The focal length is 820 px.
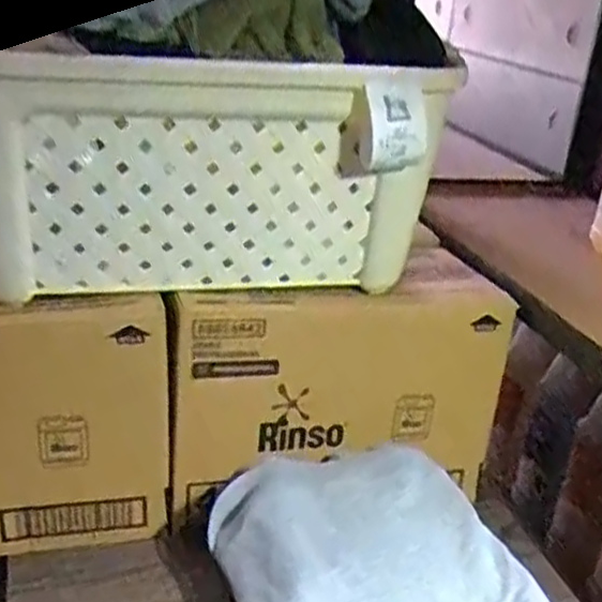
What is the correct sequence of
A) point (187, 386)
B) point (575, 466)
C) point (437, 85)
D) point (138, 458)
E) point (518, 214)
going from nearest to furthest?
1. point (437, 85)
2. point (187, 386)
3. point (138, 458)
4. point (575, 466)
5. point (518, 214)

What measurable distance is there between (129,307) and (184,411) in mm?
130

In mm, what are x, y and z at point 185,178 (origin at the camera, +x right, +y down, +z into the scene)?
(-108, -115, 788)

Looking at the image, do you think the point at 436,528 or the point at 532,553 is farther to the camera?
the point at 532,553

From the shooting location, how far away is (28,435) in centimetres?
97.6

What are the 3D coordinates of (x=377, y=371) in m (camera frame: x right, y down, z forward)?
(0.088, 0.081, 0.937)

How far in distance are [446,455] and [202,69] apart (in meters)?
0.568

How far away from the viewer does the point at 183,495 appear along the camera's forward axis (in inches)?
36.88

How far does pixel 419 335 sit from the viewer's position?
93.3cm

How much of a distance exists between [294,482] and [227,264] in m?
0.236

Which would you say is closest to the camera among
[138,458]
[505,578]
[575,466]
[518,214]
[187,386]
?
[505,578]

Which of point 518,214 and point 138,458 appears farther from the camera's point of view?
point 518,214

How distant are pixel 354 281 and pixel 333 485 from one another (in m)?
0.232

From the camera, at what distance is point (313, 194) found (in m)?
0.844

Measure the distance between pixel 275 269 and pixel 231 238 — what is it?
7.0cm

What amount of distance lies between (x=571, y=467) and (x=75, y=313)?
2.522 feet

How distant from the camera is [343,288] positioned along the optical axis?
0.928m

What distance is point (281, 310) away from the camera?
0.894m

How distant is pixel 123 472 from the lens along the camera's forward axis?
1.092m

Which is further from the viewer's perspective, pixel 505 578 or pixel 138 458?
pixel 138 458

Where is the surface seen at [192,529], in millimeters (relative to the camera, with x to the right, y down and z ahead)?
(-126, 265, 940)

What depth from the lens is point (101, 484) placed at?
1084 mm

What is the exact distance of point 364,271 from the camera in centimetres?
91.8
